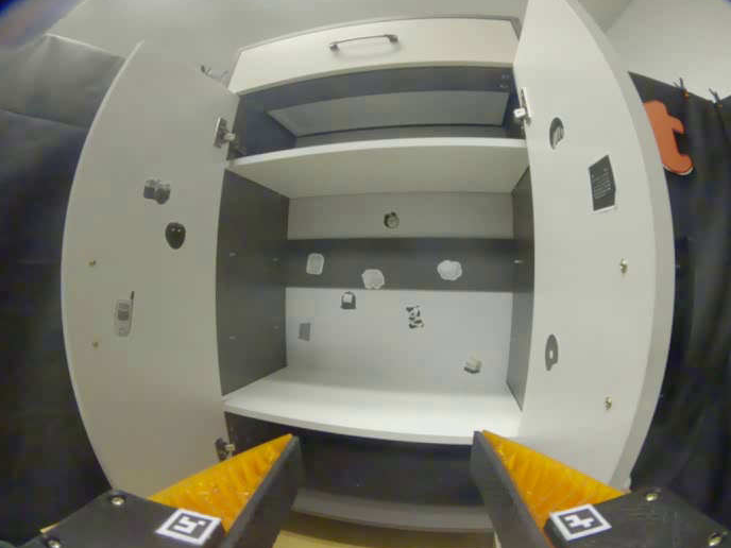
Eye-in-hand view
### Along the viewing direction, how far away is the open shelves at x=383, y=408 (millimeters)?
529 millimeters

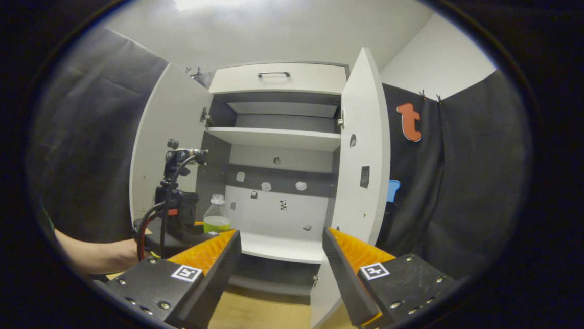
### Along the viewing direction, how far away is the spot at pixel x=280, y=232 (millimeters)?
711 millimeters

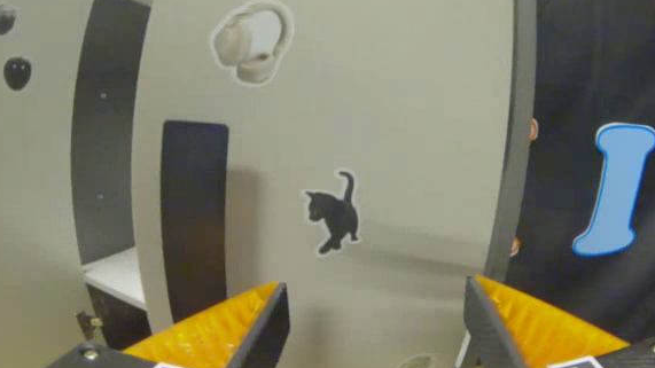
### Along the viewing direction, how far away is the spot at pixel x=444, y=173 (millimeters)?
258 millimeters

